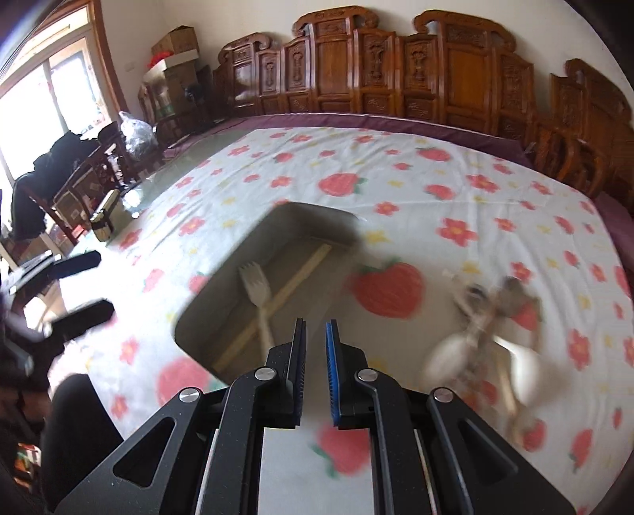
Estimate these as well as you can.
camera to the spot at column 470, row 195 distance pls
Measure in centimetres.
Maybe 34.1 centimetres.
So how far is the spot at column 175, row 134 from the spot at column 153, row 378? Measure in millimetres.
Estimated: 1749 millimetres.
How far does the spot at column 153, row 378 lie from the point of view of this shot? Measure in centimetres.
Its depth is about 21.3 centimetres.
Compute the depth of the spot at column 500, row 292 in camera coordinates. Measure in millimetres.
About 208 millimetres from the camera.
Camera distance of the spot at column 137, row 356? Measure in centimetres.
Estimated at 23.4 centimetres.
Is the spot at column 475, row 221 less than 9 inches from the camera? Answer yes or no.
No.
